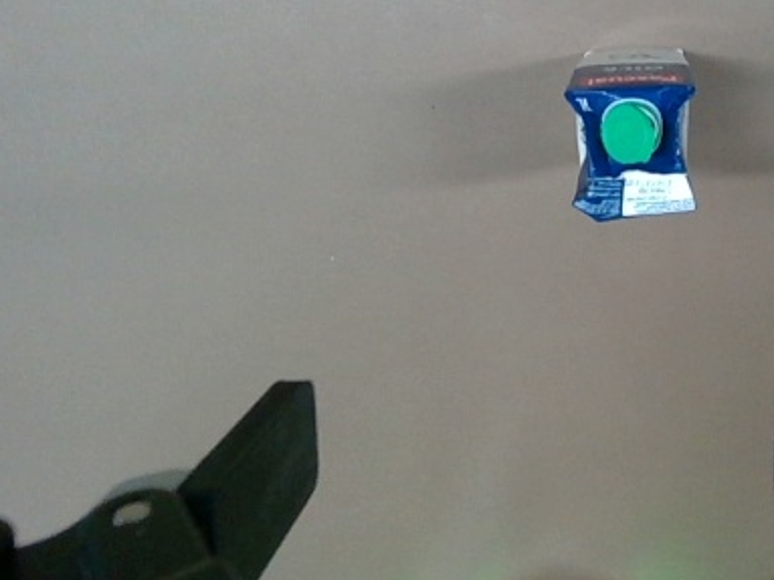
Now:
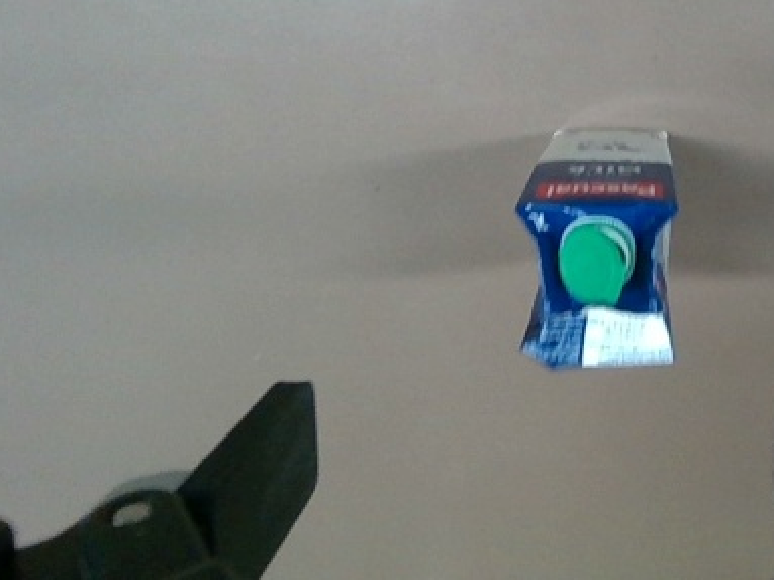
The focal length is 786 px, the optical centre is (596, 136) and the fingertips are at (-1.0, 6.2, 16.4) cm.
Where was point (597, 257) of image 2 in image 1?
[632, 126]
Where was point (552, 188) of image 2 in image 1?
[592, 80]
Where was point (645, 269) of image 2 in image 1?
[670, 139]
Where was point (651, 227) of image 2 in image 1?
[674, 105]
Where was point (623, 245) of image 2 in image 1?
[652, 118]
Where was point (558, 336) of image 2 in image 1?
[603, 193]
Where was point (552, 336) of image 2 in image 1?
[598, 193]
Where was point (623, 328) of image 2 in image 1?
[654, 185]
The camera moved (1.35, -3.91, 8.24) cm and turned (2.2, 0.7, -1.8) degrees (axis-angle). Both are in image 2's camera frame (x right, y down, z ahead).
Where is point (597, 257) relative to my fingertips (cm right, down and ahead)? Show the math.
Match in image 1: (632, 126)
Lens distortion: small
With the camera's turn undone = (632, 126) rotated by (-2.2, -0.7, 1.8) degrees = (622, 157)
Shift in y = 157 - 257 = -100 px
Pixels from centre = 157 - 136 = 21 px
Depth = (focal length * move down - pixels from centre * move ahead) / shift = (786 * (-3.91) - 21 * 8.24) / (-100) = (-3073.26 - 173.04) / (-100) = -3246.3 / (-100) = 32.5 cm
Right of the camera = (x - centre x) * depth / focal length = (597 - 596) * 32.5 / 786 = 0.0 cm
Down from the camera = (y - centre y) * depth / focal length = (257 - 136) * 32.5 / 786 = 5.0 cm
From the fingertips = (right, down, depth) - fingertips = (0.0, 5.0, 32.5) - (-1.0, 6.2, 16.4) = (1.0, -1.2, 16.1) cm
Would the fingertips close on that exact spot? no
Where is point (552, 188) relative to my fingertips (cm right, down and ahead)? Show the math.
Match in image 1: (592, 80)
Lens distortion: small
With the camera's turn undone = (592, 80) rotated by (-2.2, -0.7, 1.8) degrees = (584, 110)
Shift in y = 110 - 188 = -78 px
Pixels from centre = 110 - 136 = -26 px
Depth = (focal length * move down - pixels from centre * move ahead) / shift = (786 * (-3.91) - (-26) * 8.24) / (-78) = (-3073.26 - (-214.24)) / (-78) = -2859.02 / (-78) = 36.7 cm
Right of the camera = (x - centre x) * depth / focal length = (552 - 596) * 36.7 / 786 = -2.1 cm
Down from the camera = (y - centre y) * depth / focal length = (188 - 136) * 36.7 / 786 = 2.4 cm
From the fingertips = (right, down, depth) - fingertips = (-2.1, 2.4, 36.7) - (-1.0, 6.2, 16.4) = (-1.1, -3.8, 20.3) cm
Would the fingertips close on that exact spot? no
